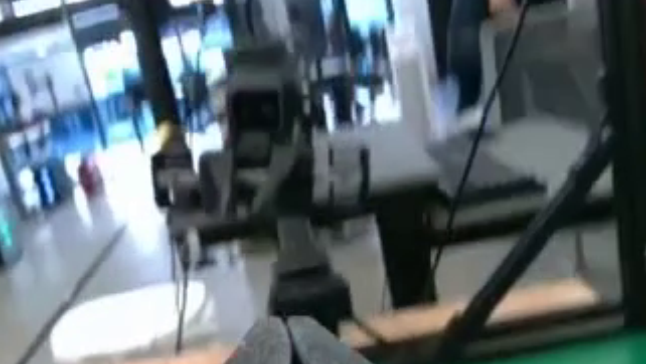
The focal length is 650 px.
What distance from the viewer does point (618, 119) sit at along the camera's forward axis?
2.376 feet

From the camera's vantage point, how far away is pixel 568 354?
74.6 cm

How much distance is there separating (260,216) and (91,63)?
15.911ft

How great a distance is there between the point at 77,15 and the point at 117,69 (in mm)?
511

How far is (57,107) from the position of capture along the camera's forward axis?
495.8cm

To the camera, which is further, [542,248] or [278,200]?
[542,248]

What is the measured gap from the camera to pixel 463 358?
766 millimetres

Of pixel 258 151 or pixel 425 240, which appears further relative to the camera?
pixel 425 240

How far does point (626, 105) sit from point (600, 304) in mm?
252

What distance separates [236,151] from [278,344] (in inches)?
18.58

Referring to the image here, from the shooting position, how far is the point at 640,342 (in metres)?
0.746

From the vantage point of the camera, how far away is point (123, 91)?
5.014 m

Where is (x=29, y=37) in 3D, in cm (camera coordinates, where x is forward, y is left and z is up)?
(485.6, 226.5, 112.3)

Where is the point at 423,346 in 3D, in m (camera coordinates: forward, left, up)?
(0.786, -0.117, -0.197)

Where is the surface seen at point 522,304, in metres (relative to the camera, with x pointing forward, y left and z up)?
(0.864, -0.250, -0.159)

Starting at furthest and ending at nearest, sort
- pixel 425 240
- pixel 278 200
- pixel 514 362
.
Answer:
1. pixel 425 240
2. pixel 514 362
3. pixel 278 200

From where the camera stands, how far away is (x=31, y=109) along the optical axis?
4.913 metres

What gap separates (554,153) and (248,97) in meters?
0.925

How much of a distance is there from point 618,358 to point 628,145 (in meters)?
0.223

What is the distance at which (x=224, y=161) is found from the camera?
1.795 feet

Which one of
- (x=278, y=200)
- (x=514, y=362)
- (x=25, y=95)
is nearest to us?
(x=278, y=200)

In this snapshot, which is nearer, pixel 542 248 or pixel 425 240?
pixel 542 248

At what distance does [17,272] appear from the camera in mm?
4404
